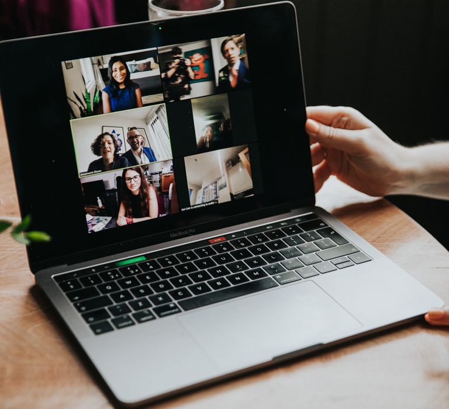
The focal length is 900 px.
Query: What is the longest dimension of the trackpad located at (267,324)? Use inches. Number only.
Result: 5.0
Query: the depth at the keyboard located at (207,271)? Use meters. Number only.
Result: 0.778
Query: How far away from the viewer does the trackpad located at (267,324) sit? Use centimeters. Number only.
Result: 72.4
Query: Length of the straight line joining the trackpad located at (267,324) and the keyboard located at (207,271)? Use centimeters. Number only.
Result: 8.3
